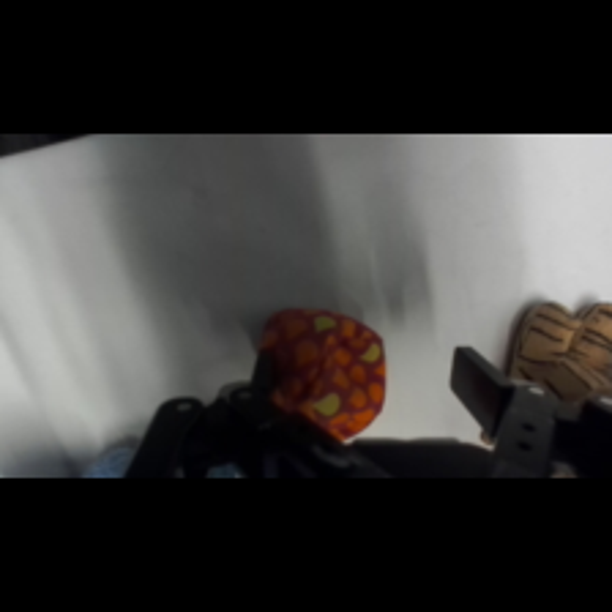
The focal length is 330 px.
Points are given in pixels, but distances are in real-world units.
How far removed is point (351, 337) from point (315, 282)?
0.047 m

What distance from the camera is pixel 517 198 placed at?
0.670 ft

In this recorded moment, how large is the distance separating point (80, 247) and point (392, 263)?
167 millimetres

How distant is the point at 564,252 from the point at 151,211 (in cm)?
25.4

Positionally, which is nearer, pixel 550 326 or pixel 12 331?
pixel 12 331

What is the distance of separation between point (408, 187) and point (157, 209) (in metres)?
0.138

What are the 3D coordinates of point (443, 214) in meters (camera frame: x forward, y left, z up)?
(0.197, -0.082, 0.057)

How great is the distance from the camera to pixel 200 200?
0.171 m

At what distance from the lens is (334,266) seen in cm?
19.0

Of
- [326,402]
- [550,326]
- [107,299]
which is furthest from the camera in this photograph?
[550,326]

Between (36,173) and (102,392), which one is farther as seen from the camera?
(102,392)

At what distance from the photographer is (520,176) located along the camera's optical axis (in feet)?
0.663

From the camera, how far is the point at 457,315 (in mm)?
211

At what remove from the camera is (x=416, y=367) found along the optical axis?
0.696ft

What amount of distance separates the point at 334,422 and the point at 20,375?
0.162m

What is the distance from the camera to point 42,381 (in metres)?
0.172

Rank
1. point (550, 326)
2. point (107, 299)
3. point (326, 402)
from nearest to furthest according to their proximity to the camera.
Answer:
point (326, 402)
point (107, 299)
point (550, 326)

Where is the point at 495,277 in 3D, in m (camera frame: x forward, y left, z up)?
(0.211, -0.121, 0.021)

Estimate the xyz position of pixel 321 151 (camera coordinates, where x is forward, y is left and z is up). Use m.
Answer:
(0.178, -0.008, 0.086)

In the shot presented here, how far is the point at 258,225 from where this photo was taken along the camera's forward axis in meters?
0.179

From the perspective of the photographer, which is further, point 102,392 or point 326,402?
point 102,392

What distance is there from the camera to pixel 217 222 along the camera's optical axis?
17.4cm

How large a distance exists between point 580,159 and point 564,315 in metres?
0.099
